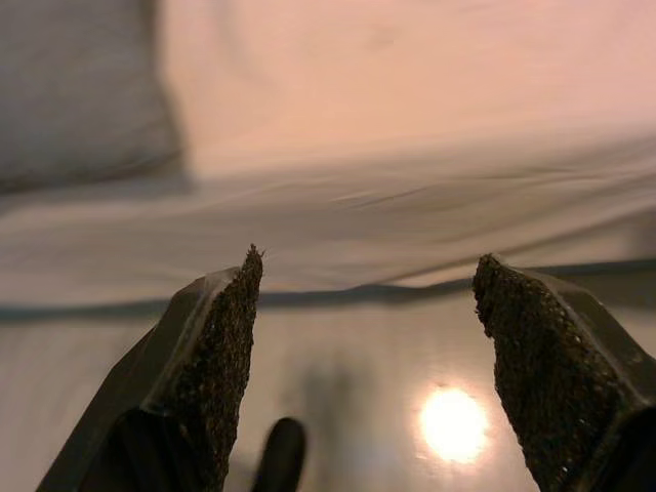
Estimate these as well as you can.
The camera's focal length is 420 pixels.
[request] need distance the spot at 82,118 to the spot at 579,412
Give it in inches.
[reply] 13.3
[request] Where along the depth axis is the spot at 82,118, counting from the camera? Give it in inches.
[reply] 11.7
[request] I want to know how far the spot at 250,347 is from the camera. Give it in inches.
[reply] 4.1
